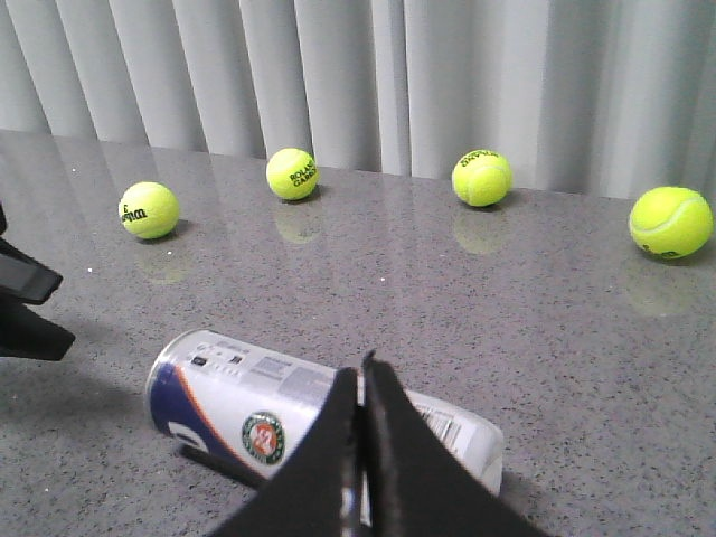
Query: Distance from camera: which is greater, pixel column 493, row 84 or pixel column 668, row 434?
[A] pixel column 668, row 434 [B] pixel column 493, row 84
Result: B
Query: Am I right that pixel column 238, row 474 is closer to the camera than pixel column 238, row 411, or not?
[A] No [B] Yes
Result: A
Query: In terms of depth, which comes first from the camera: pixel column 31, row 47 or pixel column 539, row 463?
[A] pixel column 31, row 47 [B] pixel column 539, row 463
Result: B
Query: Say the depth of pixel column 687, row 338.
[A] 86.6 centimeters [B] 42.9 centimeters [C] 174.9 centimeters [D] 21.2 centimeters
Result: B
